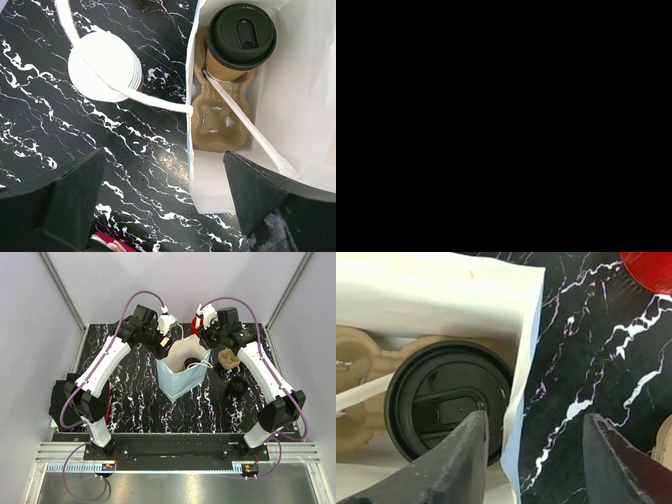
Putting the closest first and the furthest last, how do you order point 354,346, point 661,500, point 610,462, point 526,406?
point 661,500
point 610,462
point 354,346
point 526,406

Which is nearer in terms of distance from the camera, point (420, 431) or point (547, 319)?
point (420, 431)

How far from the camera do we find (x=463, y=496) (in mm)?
102

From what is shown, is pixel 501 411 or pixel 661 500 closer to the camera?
pixel 661 500

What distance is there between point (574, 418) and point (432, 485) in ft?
1.109

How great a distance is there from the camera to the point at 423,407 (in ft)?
0.896

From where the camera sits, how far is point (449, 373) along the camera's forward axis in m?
0.276

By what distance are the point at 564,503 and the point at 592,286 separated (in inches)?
8.28

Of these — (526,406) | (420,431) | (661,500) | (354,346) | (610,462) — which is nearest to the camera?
(661,500)

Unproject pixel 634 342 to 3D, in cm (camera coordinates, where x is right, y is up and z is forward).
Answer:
(12.8, 3.4, 41.9)

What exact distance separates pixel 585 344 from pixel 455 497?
1.125ft

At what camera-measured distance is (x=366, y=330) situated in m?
0.379

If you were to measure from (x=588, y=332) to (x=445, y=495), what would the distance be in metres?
0.353

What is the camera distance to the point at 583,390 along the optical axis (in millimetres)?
416

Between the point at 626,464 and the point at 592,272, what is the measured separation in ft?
1.153

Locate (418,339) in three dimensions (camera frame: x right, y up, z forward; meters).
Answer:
(-0.071, 0.032, 0.369)

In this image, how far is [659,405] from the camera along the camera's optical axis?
1.368 feet

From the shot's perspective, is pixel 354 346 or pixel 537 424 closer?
pixel 354 346

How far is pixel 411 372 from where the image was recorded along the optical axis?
276mm

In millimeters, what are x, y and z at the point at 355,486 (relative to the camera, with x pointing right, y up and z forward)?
(-104, -77, 320)

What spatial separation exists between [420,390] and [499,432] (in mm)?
56

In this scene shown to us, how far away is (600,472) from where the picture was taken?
0.363 feet

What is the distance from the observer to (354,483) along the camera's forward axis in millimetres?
324
